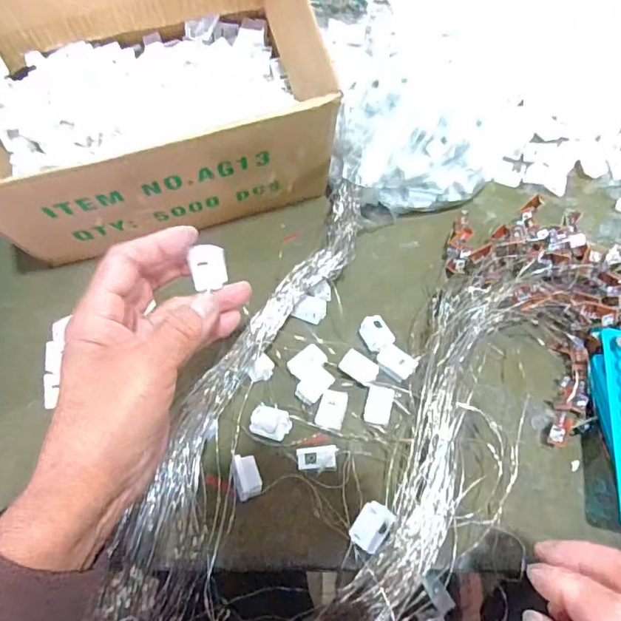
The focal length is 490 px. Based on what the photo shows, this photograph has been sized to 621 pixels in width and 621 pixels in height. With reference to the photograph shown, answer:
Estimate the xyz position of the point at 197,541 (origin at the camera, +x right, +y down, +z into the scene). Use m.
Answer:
(-0.070, 0.142, 0.305)

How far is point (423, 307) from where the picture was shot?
39.9 cm

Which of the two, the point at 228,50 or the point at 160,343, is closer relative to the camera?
the point at 160,343

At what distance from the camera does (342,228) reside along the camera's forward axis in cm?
37.9

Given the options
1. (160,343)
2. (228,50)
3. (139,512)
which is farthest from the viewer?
(228,50)

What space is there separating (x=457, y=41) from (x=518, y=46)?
7.2 cm

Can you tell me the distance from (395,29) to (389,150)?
0.944 ft

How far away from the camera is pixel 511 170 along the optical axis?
1.552ft

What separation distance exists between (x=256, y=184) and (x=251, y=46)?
0.539 ft

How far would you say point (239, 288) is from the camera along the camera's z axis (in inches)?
12.03

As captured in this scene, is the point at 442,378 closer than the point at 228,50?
Yes

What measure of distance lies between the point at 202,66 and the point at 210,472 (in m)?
0.374

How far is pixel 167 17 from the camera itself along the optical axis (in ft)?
1.496

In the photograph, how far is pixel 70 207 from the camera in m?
0.361

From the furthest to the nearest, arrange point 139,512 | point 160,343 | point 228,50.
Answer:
1. point 228,50
2. point 139,512
3. point 160,343

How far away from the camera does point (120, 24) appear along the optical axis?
0.446 meters

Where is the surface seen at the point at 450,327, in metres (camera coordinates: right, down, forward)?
(0.098, 0.012, 0.346)

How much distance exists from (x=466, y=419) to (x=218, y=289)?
19.3 centimetres

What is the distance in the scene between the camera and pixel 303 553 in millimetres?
305

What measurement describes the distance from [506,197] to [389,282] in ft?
0.505

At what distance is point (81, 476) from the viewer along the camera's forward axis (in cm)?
22.0

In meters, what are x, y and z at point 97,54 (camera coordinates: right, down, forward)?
(-0.198, -0.239, 0.461)

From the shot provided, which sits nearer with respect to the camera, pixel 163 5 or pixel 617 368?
pixel 617 368
